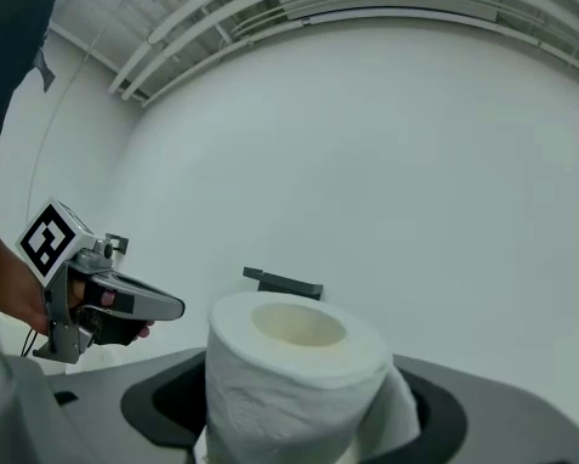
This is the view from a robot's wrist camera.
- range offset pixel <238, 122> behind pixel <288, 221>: 23.3 centimeters
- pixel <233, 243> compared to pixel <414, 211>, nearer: pixel <414, 211>
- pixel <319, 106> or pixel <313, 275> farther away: pixel <319, 106>
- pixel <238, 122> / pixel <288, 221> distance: 54.9 centimeters
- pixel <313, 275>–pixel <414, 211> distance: 28.1 centimeters
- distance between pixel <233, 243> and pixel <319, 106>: 55.0 centimeters
